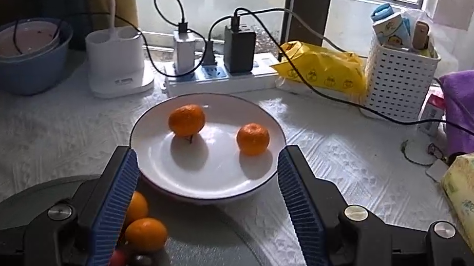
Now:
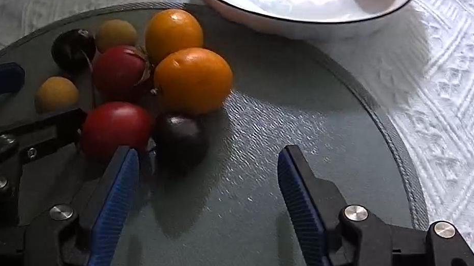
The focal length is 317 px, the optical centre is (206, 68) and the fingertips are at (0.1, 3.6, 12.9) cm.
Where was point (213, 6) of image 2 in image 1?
[150, 185]
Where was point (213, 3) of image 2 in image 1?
[149, 184]
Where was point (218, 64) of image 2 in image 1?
[159, 229]
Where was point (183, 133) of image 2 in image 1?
[144, 264]
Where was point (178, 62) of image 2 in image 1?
[138, 227]
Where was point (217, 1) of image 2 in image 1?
[152, 184]
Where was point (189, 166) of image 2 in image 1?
out of view
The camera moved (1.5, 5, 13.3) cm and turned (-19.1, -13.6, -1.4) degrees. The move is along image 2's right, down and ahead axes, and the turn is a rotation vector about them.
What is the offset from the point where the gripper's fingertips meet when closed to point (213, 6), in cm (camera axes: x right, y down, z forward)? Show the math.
Same point in image 1: (150, 185)
Lens distortion: too large to triangulate
Depth ≈ 19.1 cm
Right of the camera = (x - centre x) · depth / focal length = (213 - 206) · 19.1 / 317 = 0.4 cm
Down from the camera = (y - centre y) · depth / focal length = (6 - 68) · 19.1 / 317 = -3.7 cm
From the fingertips = (right, down, depth) - fingertips = (0.4, -3.7, 19.1) - (0.1, 3.6, 12.9) = (0.3, -7.3, 6.2) cm
Between the fingers? no
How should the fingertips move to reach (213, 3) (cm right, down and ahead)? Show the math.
Same point in image 1: (149, 184)
Lens distortion: too large to triangulate
Depth ≈ 18.9 cm
Right of the camera = (x - centre x) · depth / focal length = (213 - 206) · 18.9 / 317 = 0.4 cm
Down from the camera = (y - centre y) · depth / focal length = (3 - 68) · 18.9 / 317 = -3.9 cm
From the fingertips = (right, down, depth) - fingertips = (0.4, -3.9, 18.9) - (0.1, 3.6, 12.9) = (0.3, -7.5, 6.0) cm
Between the fingers? no
